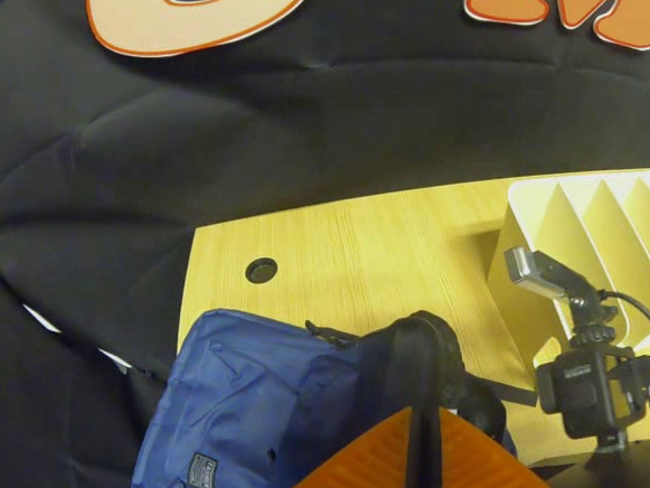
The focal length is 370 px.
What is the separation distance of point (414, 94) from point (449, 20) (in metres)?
0.145

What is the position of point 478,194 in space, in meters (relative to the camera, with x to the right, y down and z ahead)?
(0.308, -0.121, 0.678)

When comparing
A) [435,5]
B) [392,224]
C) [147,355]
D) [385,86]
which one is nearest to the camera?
[435,5]

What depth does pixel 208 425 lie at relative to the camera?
0.323m

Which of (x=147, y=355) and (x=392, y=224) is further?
(x=147, y=355)

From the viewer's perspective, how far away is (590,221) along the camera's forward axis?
457mm

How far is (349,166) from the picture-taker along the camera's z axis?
62.2cm

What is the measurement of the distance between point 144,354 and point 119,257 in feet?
1.141

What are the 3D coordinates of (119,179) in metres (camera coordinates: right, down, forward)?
(-0.364, -0.129, 0.540)

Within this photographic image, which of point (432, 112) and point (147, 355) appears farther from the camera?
point (147, 355)

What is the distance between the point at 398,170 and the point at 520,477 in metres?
0.624

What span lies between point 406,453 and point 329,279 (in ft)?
1.623

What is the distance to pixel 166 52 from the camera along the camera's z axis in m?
0.374

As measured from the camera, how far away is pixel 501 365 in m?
0.426

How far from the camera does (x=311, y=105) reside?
19.44 inches

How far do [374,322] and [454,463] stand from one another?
43.6 cm

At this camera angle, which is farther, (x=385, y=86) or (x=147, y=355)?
(x=147, y=355)

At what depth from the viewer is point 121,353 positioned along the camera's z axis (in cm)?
80.9

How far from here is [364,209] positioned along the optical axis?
694 mm

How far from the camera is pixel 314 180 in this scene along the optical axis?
2.132 feet

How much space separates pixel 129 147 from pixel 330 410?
0.512m

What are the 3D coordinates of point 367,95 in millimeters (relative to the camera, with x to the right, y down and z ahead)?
(50, -247, 483)

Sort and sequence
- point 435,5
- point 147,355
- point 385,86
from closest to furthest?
1. point 435,5
2. point 385,86
3. point 147,355
